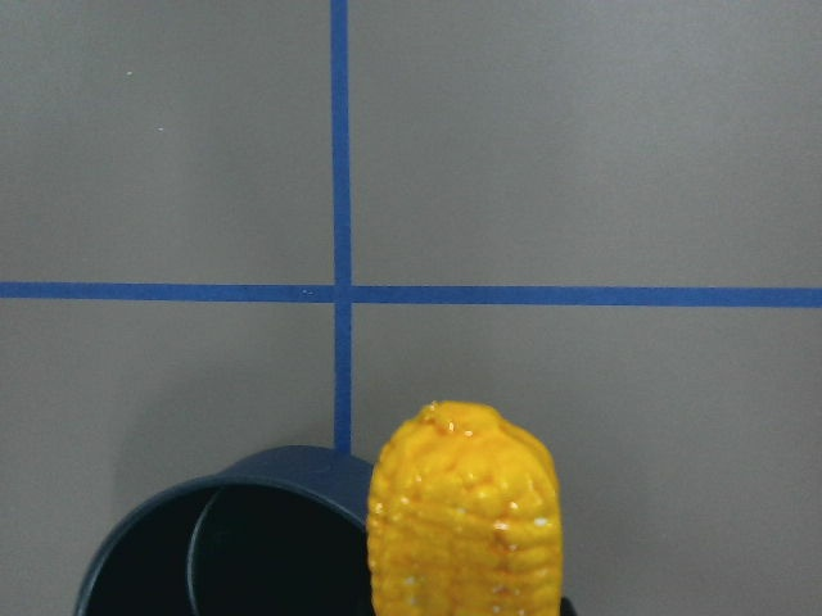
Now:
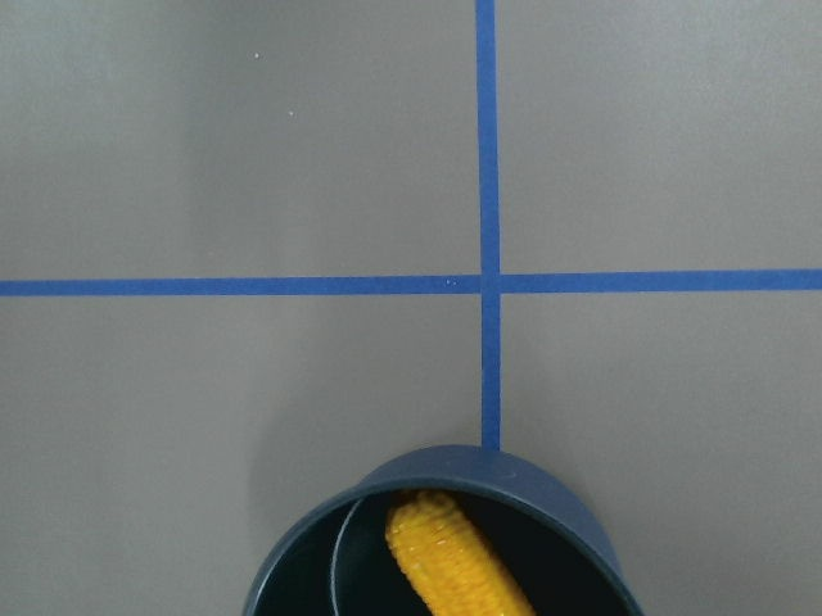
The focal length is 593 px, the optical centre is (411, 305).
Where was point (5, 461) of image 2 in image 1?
out of view
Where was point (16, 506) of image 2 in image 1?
out of view
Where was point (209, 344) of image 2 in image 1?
[82, 346]
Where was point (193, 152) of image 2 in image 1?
[69, 161]
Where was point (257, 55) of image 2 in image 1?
[132, 71]
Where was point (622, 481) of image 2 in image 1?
hidden
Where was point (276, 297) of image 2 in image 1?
[146, 302]
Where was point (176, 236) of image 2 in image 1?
[52, 242]
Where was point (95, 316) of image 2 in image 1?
out of view
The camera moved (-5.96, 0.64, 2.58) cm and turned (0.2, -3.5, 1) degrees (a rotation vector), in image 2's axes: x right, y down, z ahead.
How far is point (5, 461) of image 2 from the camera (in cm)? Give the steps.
In image 1: out of view, so can't triangulate
Estimated depth ~ 37.9 cm
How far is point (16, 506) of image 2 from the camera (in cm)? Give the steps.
In image 1: out of view, so can't triangulate
Estimated depth ~ 37.8 cm
